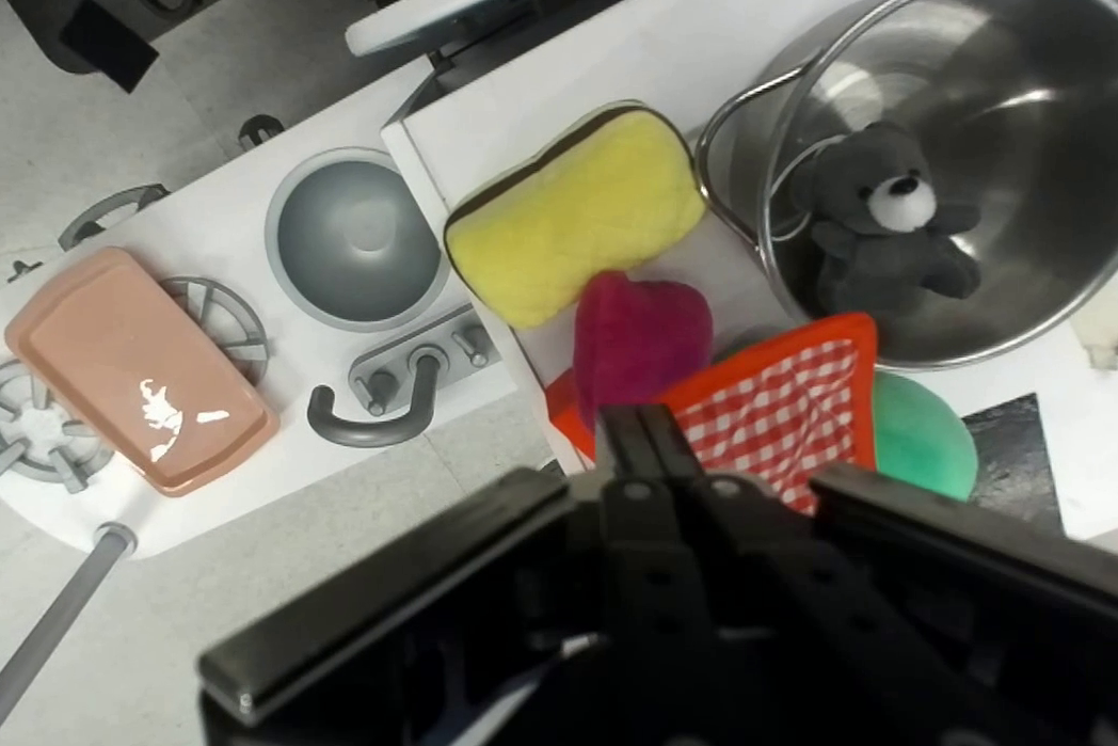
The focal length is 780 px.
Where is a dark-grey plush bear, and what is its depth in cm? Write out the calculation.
Location: (889, 224)
Endpoints: (865, 129), (910, 301)
Size in the image = √((910 − 865)² + (301 − 129)²) = 178 px
Actual size ≈ 6.2 cm
Depth = focal length × actual size / size in the image = 780 × 6.2 / 178 = 27.2 cm
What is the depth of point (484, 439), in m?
1.28
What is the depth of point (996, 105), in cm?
26.5
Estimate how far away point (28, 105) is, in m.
1.10
